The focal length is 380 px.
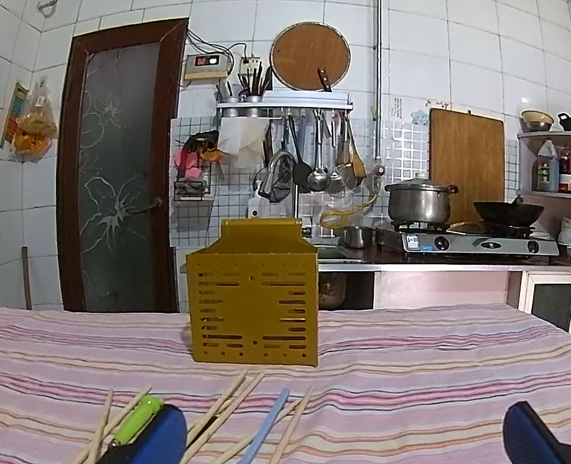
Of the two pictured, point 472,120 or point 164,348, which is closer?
point 164,348

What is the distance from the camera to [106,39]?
5.489ft

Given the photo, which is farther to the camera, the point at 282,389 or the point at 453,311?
the point at 453,311

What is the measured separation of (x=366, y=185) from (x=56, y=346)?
1488 mm

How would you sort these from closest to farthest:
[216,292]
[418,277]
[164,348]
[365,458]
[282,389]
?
[365,458], [282,389], [216,292], [164,348], [418,277]

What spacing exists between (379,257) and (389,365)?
0.954m

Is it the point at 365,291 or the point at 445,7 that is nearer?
the point at 365,291

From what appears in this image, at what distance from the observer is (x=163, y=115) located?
171.0 cm

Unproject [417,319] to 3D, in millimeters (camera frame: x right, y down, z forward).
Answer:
(200, 132, 551)

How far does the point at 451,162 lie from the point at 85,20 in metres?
2.086

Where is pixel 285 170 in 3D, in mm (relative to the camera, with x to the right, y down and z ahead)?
(-2, -258, 1606)

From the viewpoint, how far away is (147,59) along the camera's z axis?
5.576 ft

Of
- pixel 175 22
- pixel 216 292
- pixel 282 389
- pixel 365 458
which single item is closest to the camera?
pixel 365 458

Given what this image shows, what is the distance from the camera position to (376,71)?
1.717 m

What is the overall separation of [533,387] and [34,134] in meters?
2.122

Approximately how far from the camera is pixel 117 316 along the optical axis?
60.4 centimetres

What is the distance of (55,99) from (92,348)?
70.29 inches

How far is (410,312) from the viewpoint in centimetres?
58.3

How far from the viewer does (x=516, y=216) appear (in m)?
1.360

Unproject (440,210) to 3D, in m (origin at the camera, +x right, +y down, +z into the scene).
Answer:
(0.574, -0.092, 1.358)

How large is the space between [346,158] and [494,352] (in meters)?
1.354

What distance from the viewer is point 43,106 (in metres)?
1.572

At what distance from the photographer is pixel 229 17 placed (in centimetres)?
168.5
